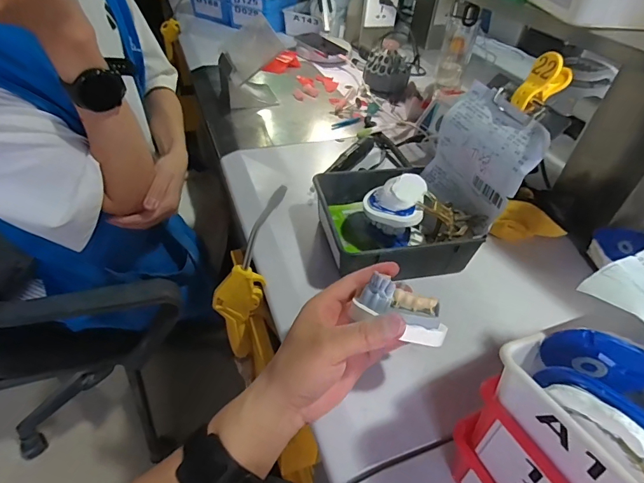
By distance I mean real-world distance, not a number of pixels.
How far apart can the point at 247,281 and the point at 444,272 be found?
0.231 metres

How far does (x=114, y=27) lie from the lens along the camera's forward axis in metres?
0.578

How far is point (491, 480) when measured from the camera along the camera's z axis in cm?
26.3

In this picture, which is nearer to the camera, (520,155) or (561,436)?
(561,436)

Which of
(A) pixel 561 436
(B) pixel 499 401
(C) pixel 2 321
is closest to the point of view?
(A) pixel 561 436

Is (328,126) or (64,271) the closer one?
(64,271)

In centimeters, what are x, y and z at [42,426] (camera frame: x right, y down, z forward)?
(-69.2, 45.8, 98.9)

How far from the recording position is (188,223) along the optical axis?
2.369ft

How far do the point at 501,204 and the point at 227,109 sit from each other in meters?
0.540

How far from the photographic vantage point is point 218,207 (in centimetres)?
85.4

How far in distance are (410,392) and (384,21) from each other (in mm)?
980

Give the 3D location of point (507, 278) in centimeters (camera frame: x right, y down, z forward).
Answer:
(22.3, 4.5, 47.9)

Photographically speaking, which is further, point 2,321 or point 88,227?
point 2,321

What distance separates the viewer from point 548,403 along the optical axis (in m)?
0.215

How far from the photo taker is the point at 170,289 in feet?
2.187

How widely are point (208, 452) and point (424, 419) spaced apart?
0.183m

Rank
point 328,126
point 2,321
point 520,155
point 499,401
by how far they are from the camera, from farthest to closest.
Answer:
1. point 328,126
2. point 2,321
3. point 520,155
4. point 499,401

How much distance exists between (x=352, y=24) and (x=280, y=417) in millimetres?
1114

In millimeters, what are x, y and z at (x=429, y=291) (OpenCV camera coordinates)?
(125, 58, 463)

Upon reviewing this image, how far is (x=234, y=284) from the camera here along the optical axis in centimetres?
44.2

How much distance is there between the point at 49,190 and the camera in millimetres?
455

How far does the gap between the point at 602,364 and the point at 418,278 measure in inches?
9.91

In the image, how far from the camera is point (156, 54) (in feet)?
2.252
